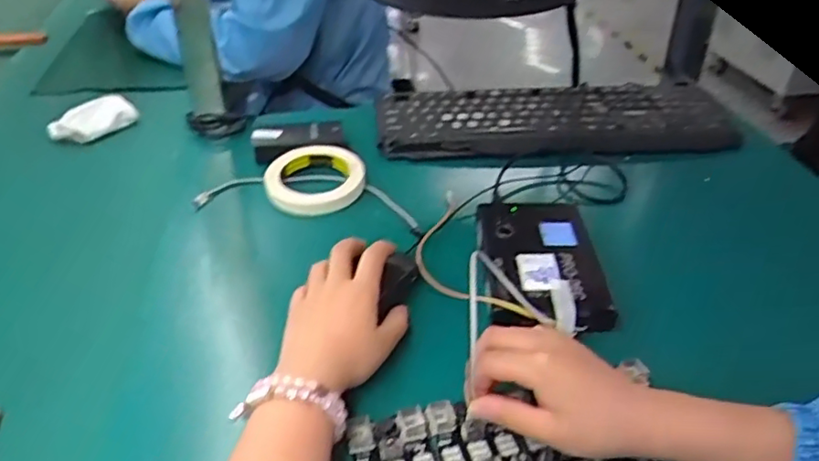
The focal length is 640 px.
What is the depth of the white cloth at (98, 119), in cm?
84.0
